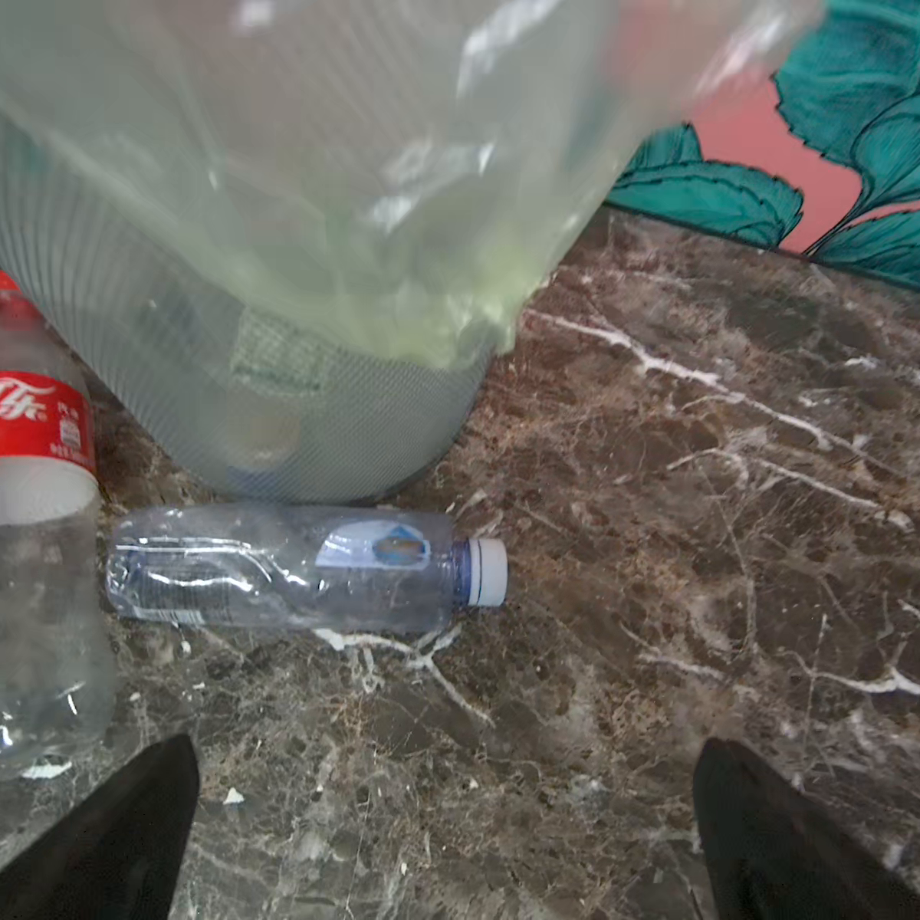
**Question:** Fingertips: closer than 5 in to the bottle at (21, 694)?
**Answer:** No.

**Question:** Can you tell me how I should move the hand, sideways, vertically and forward or back, to get to the red label? Tell me briefly.
**Answer:** Should be 7.7 in to the left, 0.2 in up and 6.4 in forward.

**Question:** In the left-right direction, how far is the white cap at (485, 550) from the fingers? Tell me briefly.
**Answer:** Just about 1.0 in to the right.

**Question:** How deep is the white cap at (485, 550) relative to the fingertips, in the gripper's pointing direction? Tell me briefly.
**Answer:** 5.9 in more.

